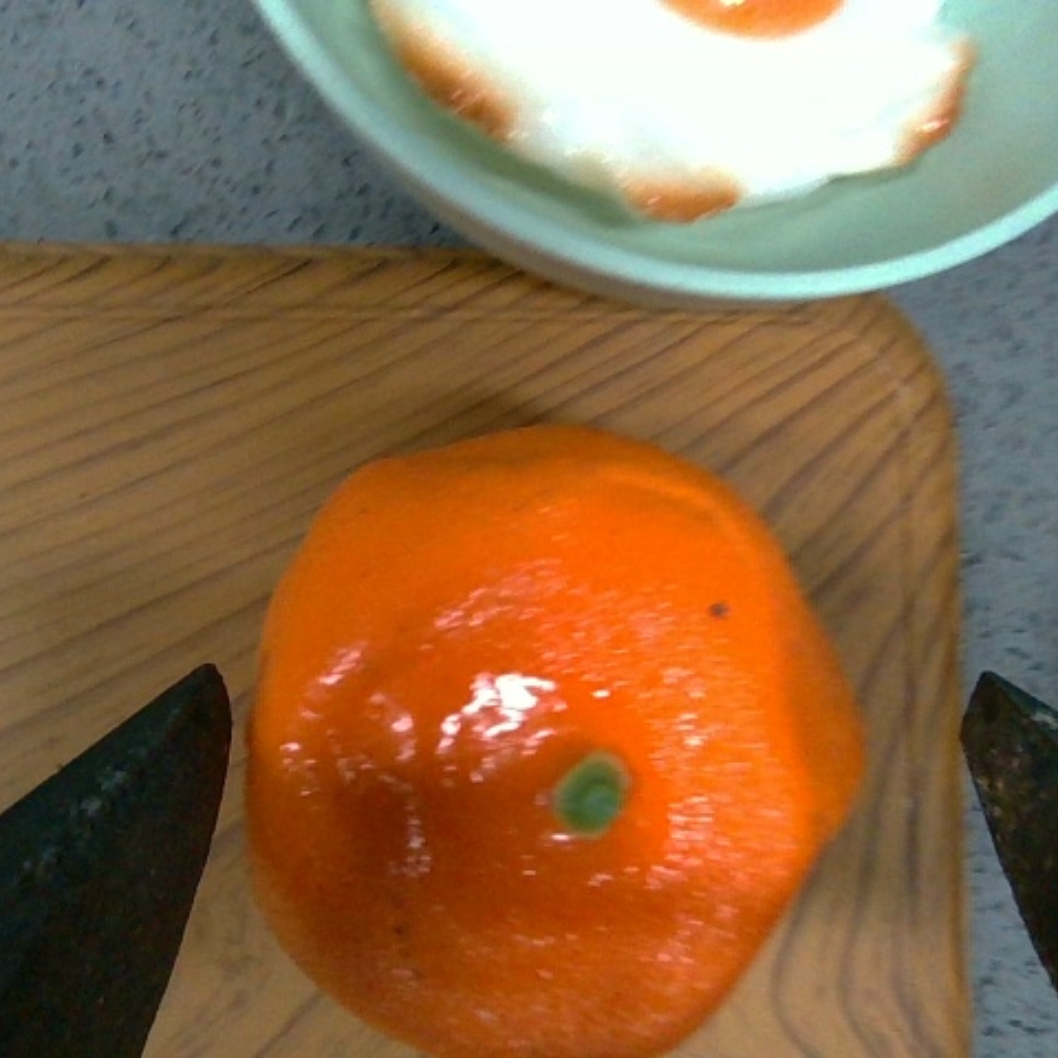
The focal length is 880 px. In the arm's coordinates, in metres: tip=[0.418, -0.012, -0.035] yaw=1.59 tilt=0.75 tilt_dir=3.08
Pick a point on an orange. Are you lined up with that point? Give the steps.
Orange: pixel (556, 739)
Where the gripper would land, going straight down: (597, 701)
Error right in the image ≈ -0.007 m
Error up in the image ≈ -0.005 m
Image right, in the arm's axes = (cos(yaw), sin(yaw)) = (cos(1.59), sin(1.59)) = (-0.019, 1.000)
Image up, in the arm's axes = (-sin(yaw), cos(yaw)) = (-1.000, -0.019)
Move = error right × image right + error up × image up = -0.007 × (-0.019, 1.000) + (-0.005) × (-1.000, -0.019) = (0.005, -0.007) m
New position = tip + move = (0.418, -0.012) + (0.005, -0.007) = (0.423, -0.019) m
Length of the move = √(0.005² + (-0.007)²) = 0.009 m
Lined up (within 0.02 m)? 0.009 < 0.02, so yes
